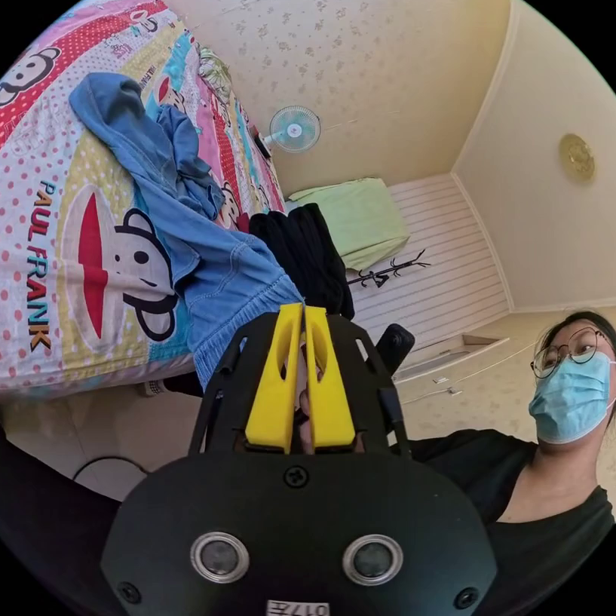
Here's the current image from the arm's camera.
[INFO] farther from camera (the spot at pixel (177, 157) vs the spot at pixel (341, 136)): The spot at pixel (341, 136)
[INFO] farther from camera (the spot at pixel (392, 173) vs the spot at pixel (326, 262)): The spot at pixel (392, 173)
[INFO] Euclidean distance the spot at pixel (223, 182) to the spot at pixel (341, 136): 162.7 cm
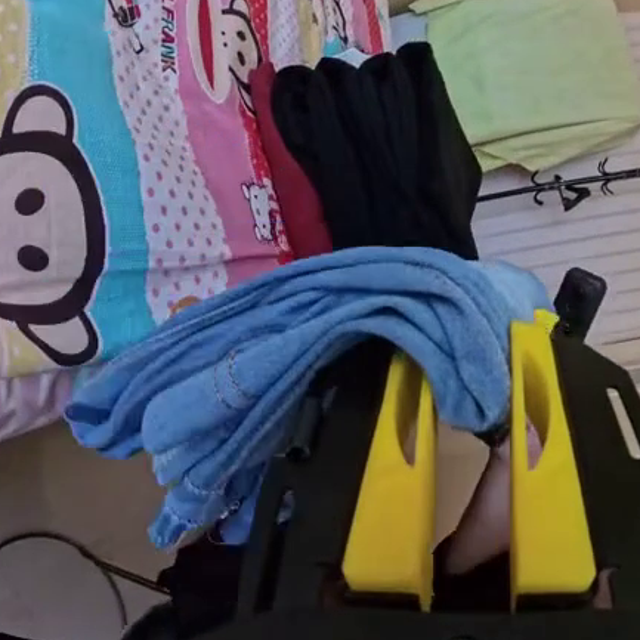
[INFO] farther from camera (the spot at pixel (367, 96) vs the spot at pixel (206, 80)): The spot at pixel (367, 96)
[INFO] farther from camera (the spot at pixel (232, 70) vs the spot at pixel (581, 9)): The spot at pixel (581, 9)
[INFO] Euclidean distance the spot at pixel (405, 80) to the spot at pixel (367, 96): 6.3 cm
